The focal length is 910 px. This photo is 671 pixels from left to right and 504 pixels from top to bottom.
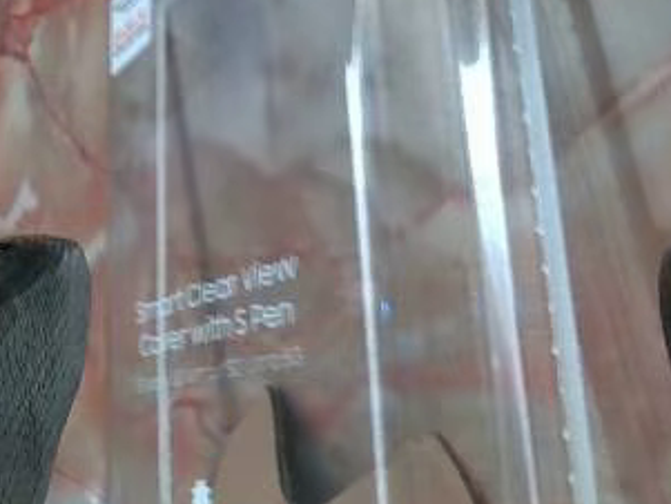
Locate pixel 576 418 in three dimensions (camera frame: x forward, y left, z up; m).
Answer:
(0.123, -0.032, -0.022)

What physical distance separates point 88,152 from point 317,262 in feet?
0.361

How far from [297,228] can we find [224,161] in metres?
0.032

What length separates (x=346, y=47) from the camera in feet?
0.535

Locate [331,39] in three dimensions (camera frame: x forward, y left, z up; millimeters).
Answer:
(167, 1, 40)

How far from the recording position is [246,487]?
0.183 m

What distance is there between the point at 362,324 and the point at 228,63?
7.0cm

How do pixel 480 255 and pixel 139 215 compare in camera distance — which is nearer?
pixel 480 255

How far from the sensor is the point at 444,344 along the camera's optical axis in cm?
14.3

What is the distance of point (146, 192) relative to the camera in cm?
22.3

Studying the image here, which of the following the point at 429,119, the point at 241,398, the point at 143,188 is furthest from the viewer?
the point at 143,188

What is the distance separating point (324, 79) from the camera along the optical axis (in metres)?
0.168

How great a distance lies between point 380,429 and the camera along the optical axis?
155mm

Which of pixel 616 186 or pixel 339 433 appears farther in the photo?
pixel 339 433

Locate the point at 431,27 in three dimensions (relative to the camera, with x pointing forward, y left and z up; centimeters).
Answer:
(14.7, -1.6, 3.7)

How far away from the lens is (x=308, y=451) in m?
0.171

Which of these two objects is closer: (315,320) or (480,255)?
(480,255)

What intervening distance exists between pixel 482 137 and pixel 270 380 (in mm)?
70

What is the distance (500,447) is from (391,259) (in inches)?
1.43

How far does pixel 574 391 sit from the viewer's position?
0.406 ft

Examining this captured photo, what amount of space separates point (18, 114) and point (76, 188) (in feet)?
0.173

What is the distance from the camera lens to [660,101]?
11.8 cm

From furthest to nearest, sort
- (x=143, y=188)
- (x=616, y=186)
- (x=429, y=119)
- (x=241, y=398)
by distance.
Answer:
(x=143, y=188) → (x=241, y=398) → (x=429, y=119) → (x=616, y=186)
